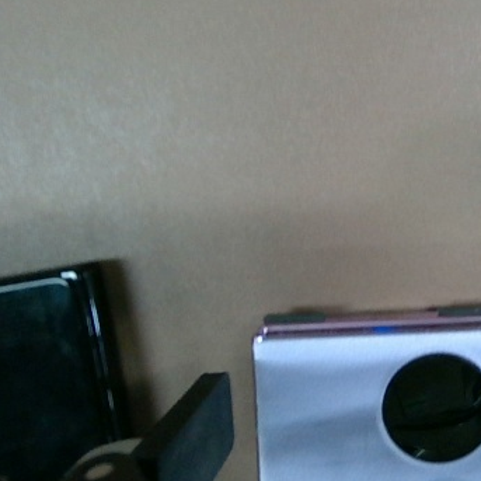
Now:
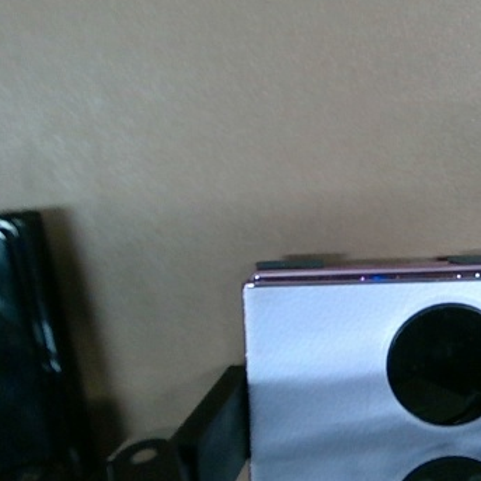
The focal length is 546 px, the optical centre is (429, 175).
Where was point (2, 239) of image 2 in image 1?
[67, 288]
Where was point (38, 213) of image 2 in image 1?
[98, 263]
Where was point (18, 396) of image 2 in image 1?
[81, 431]
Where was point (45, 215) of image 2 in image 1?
[105, 265]
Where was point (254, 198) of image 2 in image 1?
[293, 252]
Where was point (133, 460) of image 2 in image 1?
on the gripper
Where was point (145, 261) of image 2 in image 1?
[193, 308]
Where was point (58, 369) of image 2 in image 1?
[115, 406]
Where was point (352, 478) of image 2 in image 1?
out of view
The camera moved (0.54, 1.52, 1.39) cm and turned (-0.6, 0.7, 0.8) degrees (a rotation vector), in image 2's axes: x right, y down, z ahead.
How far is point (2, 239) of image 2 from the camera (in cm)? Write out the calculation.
Same point in image 1: (67, 288)
Lens distortion: too large to triangulate
Depth ≈ 13.2 cm
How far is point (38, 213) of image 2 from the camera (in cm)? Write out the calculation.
Same point in image 1: (98, 263)
Lens distortion: small
Corrected for the turn = (98, 263) rotated by (0.6, -0.7, -0.8) degrees = (91, 262)
Parallax in x = 91 − 38 = 53 px
Pixels from centre = 91 − 429 = -338 px
Depth = (focal length × move right − pixels from centre × move ahead) ÷ parallax = (546 × 0.54 − (-338) × 1.39) ÷ 53 = (294.84 − (-469.82)) ÷ 53 = 764.66 ÷ 53 = 14.4 cm
